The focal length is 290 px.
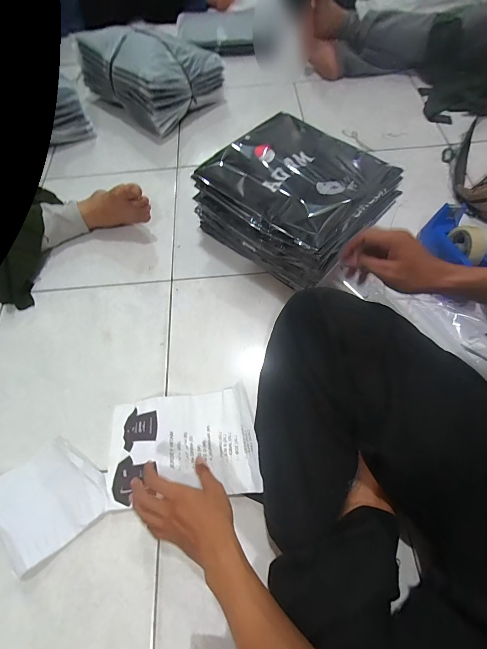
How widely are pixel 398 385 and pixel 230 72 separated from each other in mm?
1109

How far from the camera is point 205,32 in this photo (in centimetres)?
110.7

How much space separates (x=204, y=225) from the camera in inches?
28.86

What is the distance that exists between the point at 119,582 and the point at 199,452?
216 mm

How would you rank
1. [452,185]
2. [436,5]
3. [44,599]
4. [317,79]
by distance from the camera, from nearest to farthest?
[44,599] < [452,185] < [317,79] < [436,5]

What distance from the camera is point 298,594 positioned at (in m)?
0.377

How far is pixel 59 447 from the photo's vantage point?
0.538 m

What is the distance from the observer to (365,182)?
0.557 meters

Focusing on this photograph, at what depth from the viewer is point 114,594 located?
1.462 ft

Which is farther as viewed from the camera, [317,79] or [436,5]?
[436,5]

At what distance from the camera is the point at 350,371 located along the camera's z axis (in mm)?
382

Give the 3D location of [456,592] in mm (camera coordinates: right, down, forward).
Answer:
(239, 301, 328)

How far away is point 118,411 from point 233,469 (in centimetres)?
24.7

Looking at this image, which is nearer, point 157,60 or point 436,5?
point 157,60

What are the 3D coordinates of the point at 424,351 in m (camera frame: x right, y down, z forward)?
(0.258, 0.038, 0.417)

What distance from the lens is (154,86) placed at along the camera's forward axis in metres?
0.788

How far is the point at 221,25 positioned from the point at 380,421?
155.5 cm

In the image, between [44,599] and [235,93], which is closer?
[44,599]

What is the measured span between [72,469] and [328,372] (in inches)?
18.79

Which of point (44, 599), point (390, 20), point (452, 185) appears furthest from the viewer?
point (390, 20)

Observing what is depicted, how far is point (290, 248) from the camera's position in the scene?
1.764ft

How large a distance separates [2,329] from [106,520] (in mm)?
467

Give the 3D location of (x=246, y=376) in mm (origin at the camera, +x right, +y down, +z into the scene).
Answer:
(5, 104, 588)
